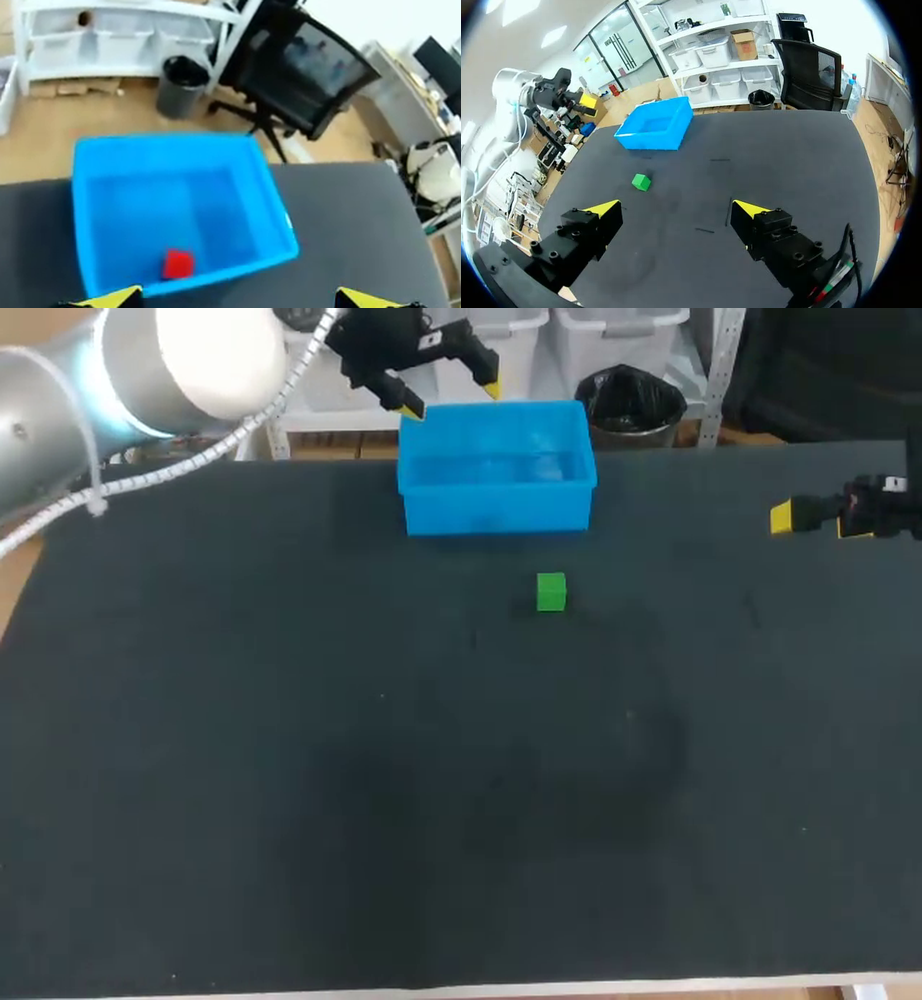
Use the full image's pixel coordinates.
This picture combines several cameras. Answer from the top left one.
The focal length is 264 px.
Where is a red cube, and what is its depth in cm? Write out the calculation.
Location: (180, 265)
Edges: (163, 264), (195, 264)
Size in pixels = 195 − 163 = 32 px
True size ≈ 3.4 cm
Depth = focal length × true size ÷ size in pixels = 264 × 3.4 ÷ 32 = 28.1 cm
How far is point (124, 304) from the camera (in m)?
0.088
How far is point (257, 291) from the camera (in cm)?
32.5
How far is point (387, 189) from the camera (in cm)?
60.0
